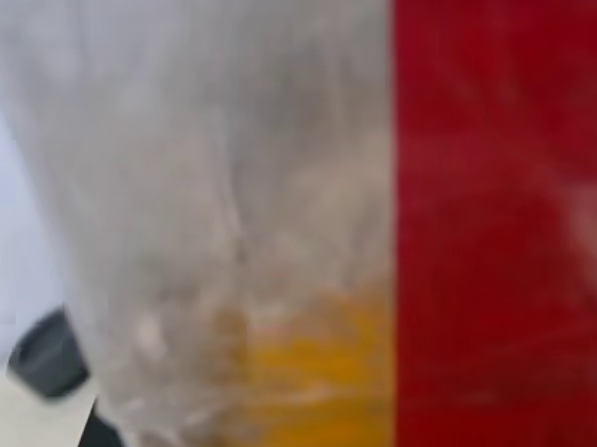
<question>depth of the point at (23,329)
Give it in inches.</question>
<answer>About 18.3 inches.</answer>
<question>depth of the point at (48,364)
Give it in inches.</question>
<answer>About 14.9 inches.</answer>
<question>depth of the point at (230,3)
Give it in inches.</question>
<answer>About 7.6 inches.</answer>
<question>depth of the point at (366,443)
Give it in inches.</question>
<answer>About 2.4 inches.</answer>
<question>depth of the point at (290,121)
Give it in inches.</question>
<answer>About 7.6 inches.</answer>
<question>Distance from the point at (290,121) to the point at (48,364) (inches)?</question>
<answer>About 11.0 inches.</answer>
